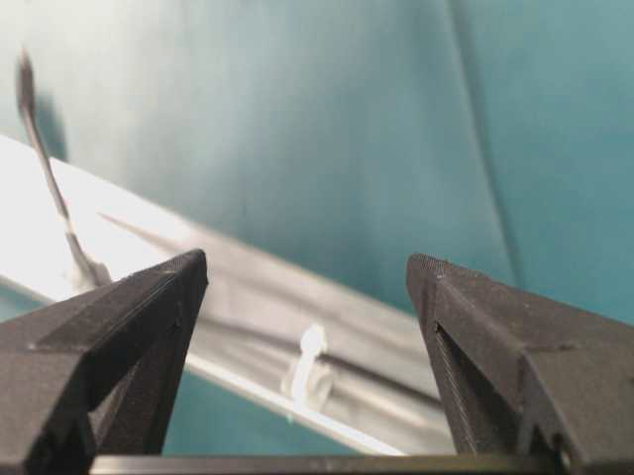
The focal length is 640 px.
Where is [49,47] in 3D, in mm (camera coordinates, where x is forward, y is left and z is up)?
(397, 163, 124)

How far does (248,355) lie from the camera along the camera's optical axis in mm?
295

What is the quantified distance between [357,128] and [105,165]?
145 mm

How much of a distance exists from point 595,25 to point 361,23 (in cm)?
14.8

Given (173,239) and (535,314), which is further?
(173,239)

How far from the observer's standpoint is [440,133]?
1.222 ft

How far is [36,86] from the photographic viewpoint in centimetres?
38.5

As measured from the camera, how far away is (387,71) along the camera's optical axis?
15.33 inches

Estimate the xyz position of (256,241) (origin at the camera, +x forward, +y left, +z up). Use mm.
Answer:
(344, 31, 3)

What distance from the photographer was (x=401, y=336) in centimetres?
29.6

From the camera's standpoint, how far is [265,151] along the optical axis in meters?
0.367

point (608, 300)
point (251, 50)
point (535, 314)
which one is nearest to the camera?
point (535, 314)

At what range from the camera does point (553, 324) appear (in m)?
0.101

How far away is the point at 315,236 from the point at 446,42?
15.5 centimetres

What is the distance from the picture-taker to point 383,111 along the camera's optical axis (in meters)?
0.378

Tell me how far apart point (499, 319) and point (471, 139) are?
0.929 feet

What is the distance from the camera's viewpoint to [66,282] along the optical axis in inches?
12.20

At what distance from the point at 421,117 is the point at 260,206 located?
0.358 feet

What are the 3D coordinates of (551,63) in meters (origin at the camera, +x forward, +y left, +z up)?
(0.393, -0.145, 0.112)

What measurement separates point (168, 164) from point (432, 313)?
0.830 ft

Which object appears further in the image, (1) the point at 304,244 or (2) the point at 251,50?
(2) the point at 251,50

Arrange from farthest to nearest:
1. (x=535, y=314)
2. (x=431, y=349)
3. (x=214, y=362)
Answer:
(x=214, y=362) > (x=431, y=349) > (x=535, y=314)
